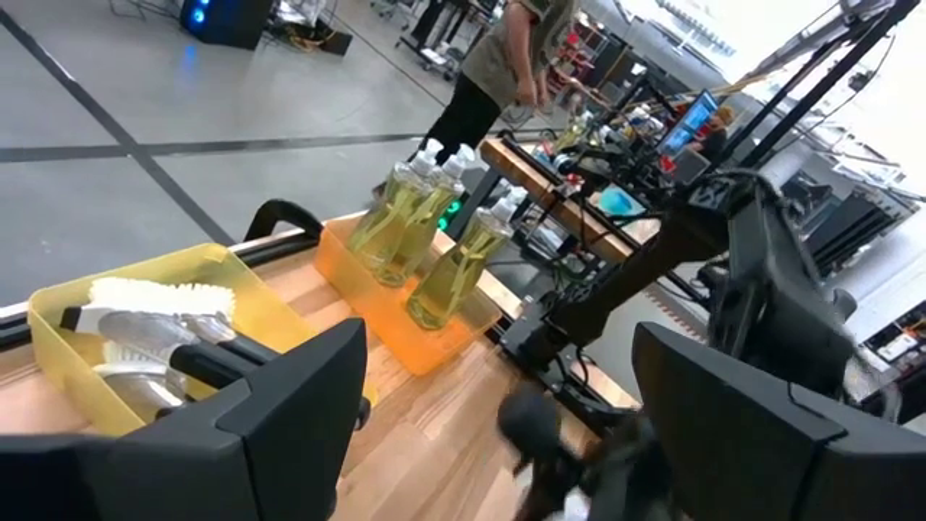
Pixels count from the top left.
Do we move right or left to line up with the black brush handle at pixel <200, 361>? Left
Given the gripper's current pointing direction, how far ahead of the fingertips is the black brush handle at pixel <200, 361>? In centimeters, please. ~24.2 centimeters
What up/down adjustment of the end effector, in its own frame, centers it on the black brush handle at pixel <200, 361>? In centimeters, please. 15.4 centimeters down
